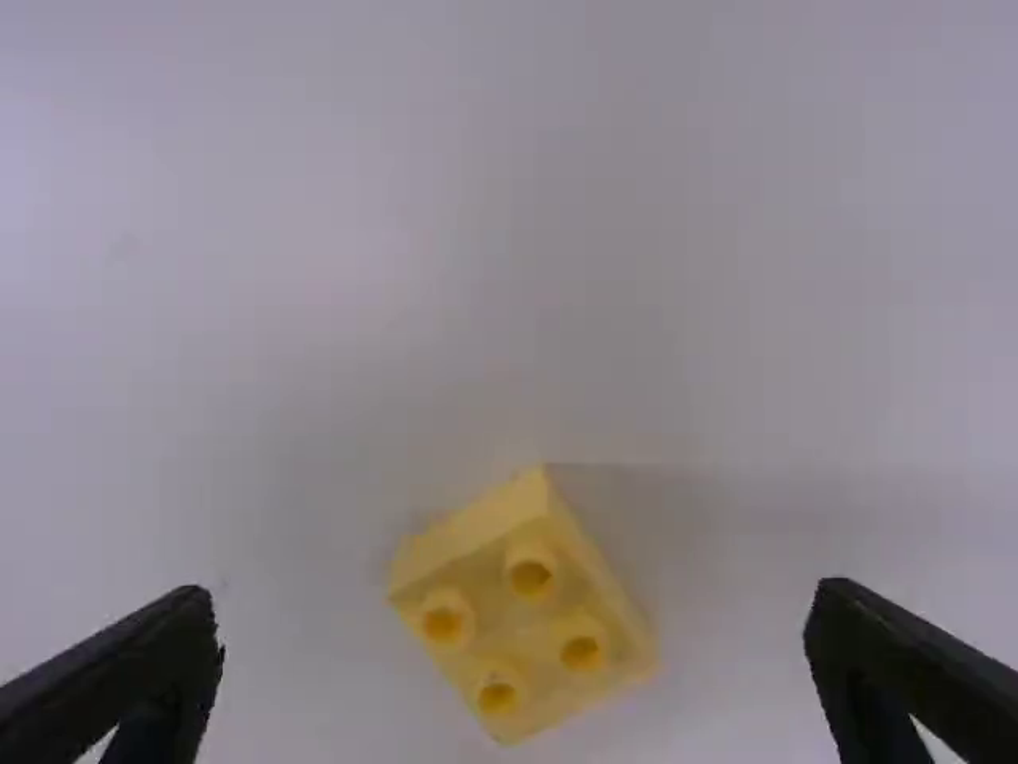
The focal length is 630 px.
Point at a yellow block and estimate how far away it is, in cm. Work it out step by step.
Pixel: (533, 616)
Edges: (451, 512), (586, 708)
Apparent size = √((586 − 451)² + (708 − 512)²) = 238 px
True size ≈ 4.1 cm
Depth = focal length × true size ÷ apparent size = 630 × 4.1 ÷ 238 = 10.9 cm
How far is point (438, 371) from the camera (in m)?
0.11
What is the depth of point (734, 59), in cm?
9.7
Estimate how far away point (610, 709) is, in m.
0.13
